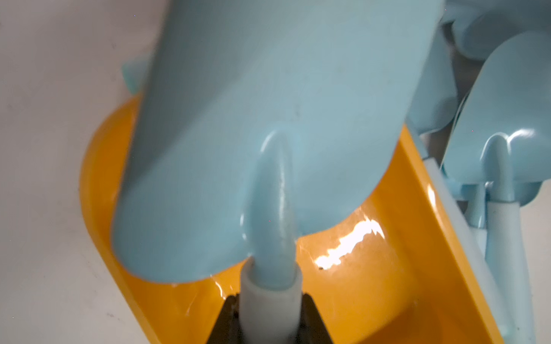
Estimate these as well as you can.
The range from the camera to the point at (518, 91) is 16.1cm.
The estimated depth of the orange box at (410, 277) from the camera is 20.3cm.
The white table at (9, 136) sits 19.0cm from the camera.
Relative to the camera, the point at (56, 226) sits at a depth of 20.0cm.
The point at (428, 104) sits 18.1cm from the camera.
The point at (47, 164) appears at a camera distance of 19.3cm.
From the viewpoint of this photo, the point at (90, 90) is 18.5cm away.
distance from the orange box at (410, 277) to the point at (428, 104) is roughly 12.3cm
